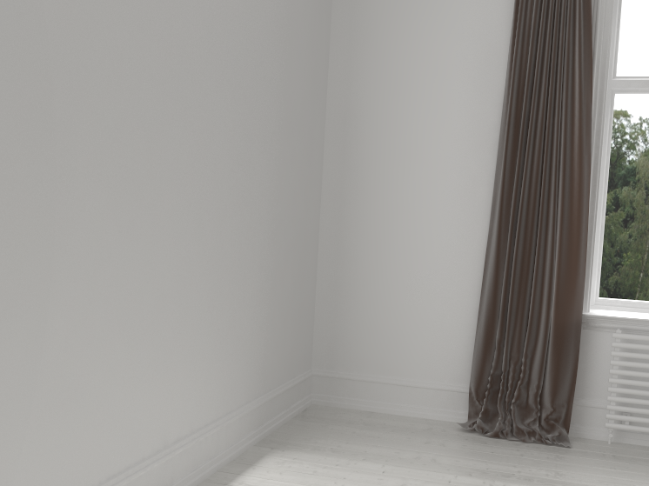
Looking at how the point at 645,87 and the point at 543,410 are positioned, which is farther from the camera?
the point at 645,87

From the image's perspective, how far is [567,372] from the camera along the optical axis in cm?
408

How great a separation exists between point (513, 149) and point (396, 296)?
41.1 inches

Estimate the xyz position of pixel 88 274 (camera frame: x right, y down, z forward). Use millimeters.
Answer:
(-697, 92, 2252)

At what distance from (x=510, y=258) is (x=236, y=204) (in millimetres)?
1639

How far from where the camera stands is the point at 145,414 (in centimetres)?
263

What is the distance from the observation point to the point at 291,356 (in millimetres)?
4220

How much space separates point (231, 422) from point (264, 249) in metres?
0.84

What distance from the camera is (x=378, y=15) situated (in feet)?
14.8

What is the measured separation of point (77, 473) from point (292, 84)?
235 cm

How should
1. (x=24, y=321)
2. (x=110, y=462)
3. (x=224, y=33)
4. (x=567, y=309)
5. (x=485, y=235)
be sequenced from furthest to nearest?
(x=485, y=235) > (x=567, y=309) > (x=224, y=33) > (x=110, y=462) > (x=24, y=321)

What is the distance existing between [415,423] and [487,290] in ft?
2.75

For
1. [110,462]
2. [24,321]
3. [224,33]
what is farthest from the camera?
[224,33]

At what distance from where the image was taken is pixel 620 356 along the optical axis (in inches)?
159

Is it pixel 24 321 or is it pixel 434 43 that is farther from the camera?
pixel 434 43

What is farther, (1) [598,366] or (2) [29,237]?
(1) [598,366]

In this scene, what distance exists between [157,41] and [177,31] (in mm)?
150

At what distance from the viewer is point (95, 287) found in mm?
2291

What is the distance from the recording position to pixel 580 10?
410 centimetres

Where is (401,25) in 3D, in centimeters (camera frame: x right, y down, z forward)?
(44, -123, 446)

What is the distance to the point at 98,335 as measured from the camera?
2.32 metres

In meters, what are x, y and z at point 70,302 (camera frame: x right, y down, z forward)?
(-0.72, 0.17, 2.17)

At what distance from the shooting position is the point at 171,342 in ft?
9.19
